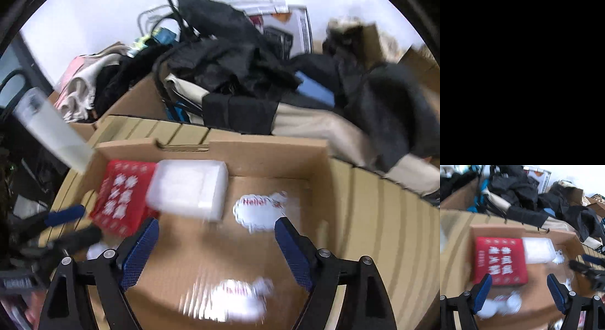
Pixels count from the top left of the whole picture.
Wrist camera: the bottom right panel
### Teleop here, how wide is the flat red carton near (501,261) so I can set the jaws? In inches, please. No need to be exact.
approx. 4 inches

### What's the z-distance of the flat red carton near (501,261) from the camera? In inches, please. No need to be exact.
approx. 7 inches

